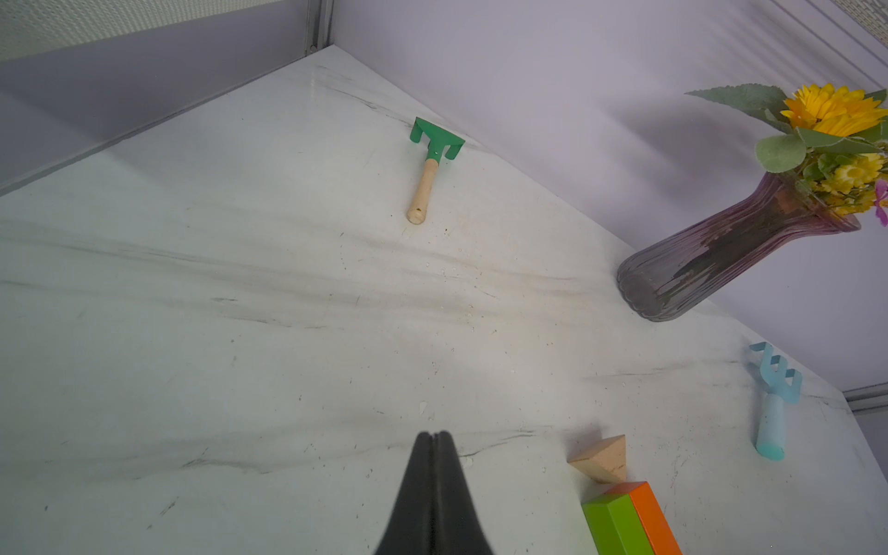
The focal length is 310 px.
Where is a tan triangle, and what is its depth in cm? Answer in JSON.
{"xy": [599, 461], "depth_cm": 27.3}
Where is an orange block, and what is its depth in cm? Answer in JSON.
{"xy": [658, 530], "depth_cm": 26.0}
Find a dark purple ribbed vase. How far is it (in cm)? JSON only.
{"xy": [680, 270], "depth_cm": 40.9}
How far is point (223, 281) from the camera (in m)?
0.255
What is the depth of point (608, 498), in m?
0.270
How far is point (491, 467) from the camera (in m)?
0.263
